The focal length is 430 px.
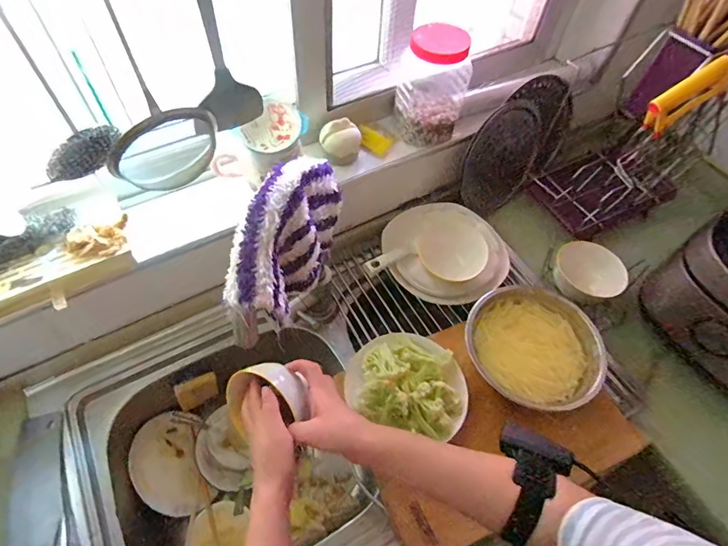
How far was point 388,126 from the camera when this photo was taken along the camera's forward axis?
763mm

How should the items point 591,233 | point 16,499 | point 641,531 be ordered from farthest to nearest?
point 591,233
point 16,499
point 641,531

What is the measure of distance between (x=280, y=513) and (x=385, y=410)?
0.696ft

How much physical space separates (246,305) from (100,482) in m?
0.451

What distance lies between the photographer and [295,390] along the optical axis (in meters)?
0.485

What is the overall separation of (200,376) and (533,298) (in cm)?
57.1

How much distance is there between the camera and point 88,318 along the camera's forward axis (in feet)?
2.073

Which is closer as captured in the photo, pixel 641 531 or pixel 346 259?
pixel 641 531

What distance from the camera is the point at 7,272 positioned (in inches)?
20.65

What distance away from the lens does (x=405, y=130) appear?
0.739 m

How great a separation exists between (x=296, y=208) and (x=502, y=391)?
1.322 ft

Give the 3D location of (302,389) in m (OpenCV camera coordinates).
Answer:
(-0.072, 0.135, 0.492)

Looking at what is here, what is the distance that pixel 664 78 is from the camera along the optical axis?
61.7cm

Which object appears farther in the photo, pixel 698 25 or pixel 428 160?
pixel 428 160

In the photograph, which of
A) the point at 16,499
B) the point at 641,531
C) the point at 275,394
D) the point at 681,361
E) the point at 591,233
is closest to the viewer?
the point at 641,531

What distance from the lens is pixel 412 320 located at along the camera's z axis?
73.7 cm

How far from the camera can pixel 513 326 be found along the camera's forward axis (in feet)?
2.258

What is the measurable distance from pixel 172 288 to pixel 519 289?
1.900 ft

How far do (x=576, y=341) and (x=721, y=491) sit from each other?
351mm

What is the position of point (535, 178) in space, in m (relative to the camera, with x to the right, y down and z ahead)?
(0.331, -0.184, 0.856)

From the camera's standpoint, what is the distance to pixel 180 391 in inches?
27.62

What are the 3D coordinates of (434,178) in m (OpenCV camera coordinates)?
(0.132, -0.179, 0.822)

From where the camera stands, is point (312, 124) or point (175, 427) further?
point (175, 427)
